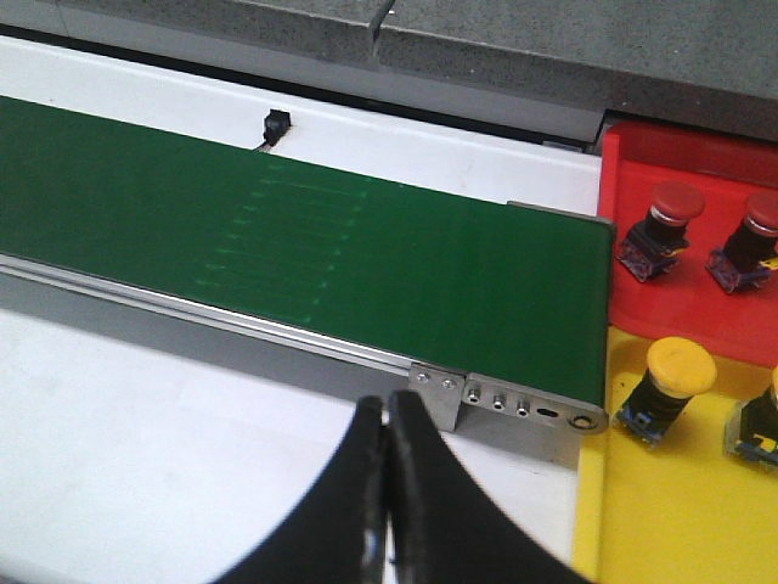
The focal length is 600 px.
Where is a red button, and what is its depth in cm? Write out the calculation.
Location: (678, 201)
Opposite edges: (653, 200), (703, 200)
Size in the image = 703 − 653 = 50 px
True size ≈ 3.5 cm
Depth = focal length × true size / size in the image = 600 × 3.5 / 50 = 42.0 cm
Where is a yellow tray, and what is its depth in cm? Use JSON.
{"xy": [682, 511], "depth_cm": 36.2}
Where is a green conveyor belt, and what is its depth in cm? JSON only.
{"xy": [430, 276], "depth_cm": 38.9}
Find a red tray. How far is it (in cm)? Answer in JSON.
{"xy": [682, 303], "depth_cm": 46.4}
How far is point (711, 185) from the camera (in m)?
0.556
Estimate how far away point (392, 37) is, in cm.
54.7
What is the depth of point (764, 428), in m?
0.356
